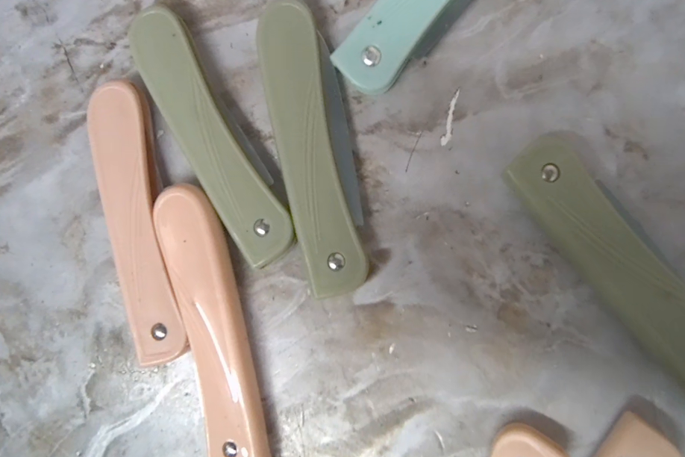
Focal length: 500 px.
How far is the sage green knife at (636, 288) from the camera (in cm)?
14.6
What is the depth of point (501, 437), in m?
0.161
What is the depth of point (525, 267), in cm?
16.8
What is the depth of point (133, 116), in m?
0.185
